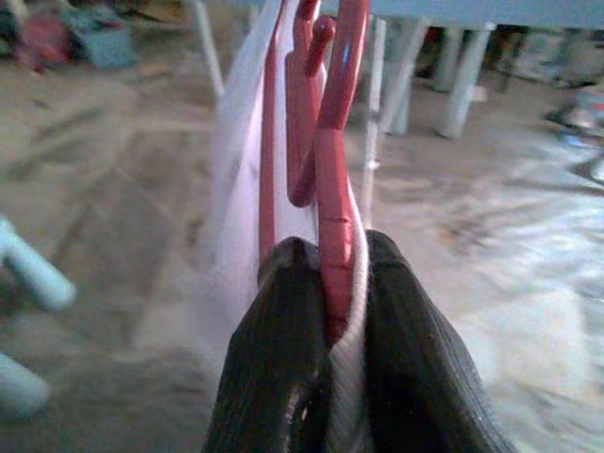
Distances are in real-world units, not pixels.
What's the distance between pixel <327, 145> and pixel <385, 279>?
3.2cm
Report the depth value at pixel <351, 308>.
6.4cm
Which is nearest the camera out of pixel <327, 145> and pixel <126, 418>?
Pixel <327, 145>
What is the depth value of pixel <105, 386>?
80.5cm
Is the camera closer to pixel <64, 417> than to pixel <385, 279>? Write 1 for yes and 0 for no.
0
